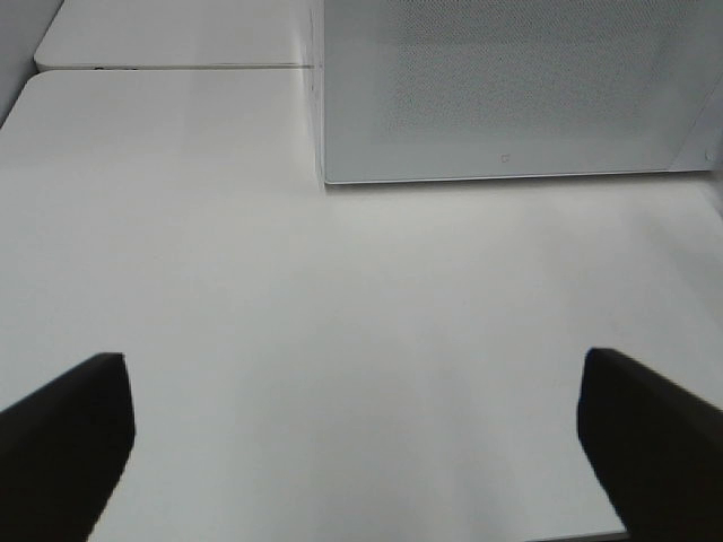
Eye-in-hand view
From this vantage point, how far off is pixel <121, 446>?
approximately 11.5 centimeters
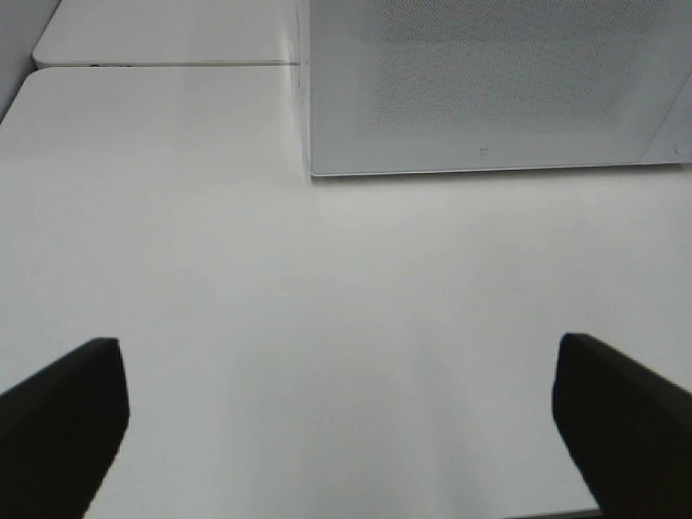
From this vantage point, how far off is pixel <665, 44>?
approximately 45.5 centimeters
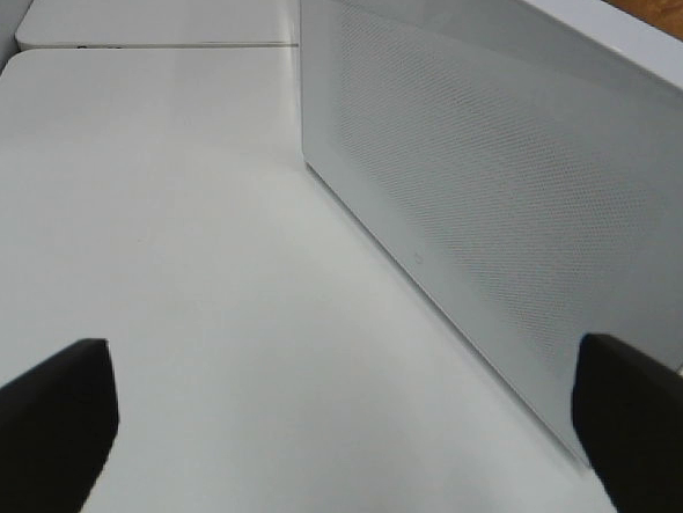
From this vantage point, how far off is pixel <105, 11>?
approximately 72.2 centimeters
